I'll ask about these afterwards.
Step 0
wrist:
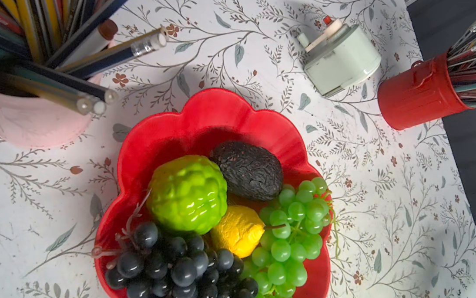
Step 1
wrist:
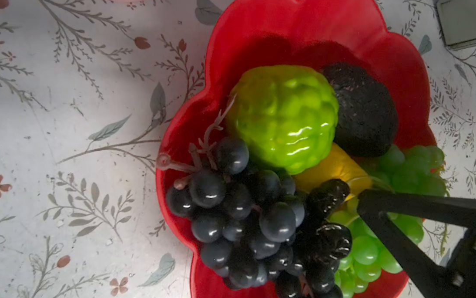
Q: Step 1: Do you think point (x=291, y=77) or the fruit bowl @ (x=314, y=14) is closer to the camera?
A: point (x=291, y=77)
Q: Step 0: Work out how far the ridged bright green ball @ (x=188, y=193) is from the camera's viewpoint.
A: 9.6 inches
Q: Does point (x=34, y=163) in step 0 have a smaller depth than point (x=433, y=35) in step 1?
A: yes
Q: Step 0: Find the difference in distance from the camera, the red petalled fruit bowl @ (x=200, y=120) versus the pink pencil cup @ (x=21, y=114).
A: 5.1 inches
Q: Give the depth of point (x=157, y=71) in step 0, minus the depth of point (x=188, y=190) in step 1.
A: 7.2 inches
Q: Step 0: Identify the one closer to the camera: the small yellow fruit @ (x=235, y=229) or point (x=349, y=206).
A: the small yellow fruit @ (x=235, y=229)
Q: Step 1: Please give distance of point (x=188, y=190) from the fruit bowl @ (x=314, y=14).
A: 6.0 inches
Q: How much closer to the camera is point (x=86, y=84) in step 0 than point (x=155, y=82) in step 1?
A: 1.9 inches
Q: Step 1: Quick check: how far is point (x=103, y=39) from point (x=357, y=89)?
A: 6.9 inches
